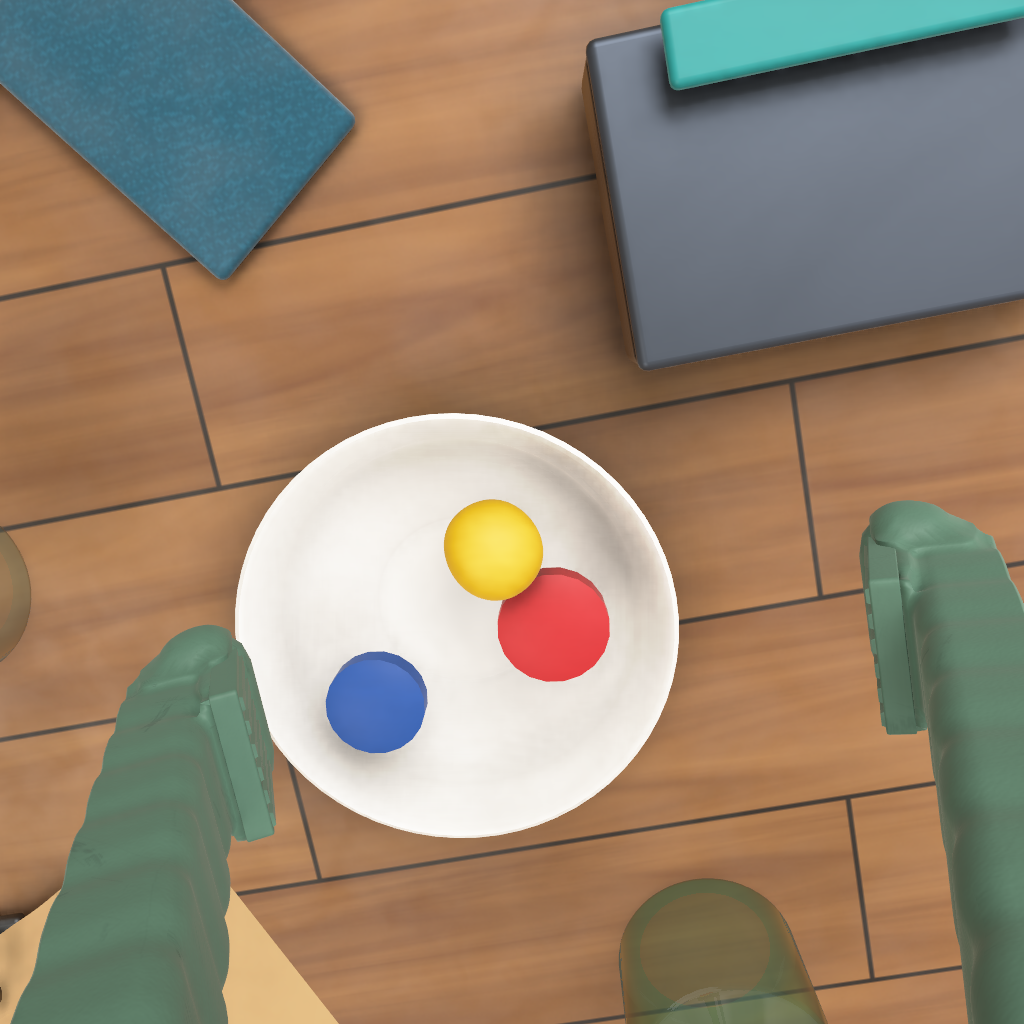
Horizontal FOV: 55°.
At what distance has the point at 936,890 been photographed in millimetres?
471

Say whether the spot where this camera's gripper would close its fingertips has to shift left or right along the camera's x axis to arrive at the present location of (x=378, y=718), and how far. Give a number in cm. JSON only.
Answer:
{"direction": "left", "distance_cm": 6.4}

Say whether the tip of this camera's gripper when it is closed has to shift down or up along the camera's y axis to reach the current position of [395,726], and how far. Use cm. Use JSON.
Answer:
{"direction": "down", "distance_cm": 5.4}

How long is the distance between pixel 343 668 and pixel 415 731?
3.8 centimetres

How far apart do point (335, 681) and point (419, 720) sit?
3.7 centimetres

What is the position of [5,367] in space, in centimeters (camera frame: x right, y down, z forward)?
(-22.5, -6.4, 43.3)

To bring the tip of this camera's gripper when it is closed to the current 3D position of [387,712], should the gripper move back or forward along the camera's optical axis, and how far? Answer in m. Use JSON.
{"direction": "forward", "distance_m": 0.155}

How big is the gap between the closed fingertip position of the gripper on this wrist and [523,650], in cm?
14.9

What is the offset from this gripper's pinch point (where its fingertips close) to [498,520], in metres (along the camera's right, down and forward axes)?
(-0.016, -0.028, 0.121)

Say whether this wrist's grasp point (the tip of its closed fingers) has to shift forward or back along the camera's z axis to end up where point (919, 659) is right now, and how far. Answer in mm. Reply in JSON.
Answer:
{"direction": "back", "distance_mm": 56}

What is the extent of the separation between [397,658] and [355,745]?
0.039 m

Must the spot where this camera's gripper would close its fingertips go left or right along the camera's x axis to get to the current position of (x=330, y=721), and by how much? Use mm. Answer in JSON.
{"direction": "left", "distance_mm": 84}

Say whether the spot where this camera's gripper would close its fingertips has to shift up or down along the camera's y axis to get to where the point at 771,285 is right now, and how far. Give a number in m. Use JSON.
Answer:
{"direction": "up", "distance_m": 0.115}

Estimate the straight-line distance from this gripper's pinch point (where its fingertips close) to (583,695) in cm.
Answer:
21.2

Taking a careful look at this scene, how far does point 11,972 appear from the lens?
47.3cm

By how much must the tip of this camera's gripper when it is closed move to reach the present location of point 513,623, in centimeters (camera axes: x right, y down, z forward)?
(-1.0, 1.2, 14.5)

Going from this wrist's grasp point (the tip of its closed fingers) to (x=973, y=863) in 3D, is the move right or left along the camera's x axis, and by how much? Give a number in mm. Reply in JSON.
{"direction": "right", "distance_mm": 38}

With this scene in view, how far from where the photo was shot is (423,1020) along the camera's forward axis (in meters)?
0.494

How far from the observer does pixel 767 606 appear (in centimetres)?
44.4

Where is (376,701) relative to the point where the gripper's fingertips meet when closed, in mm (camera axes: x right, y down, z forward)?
(-64, 44, 154)
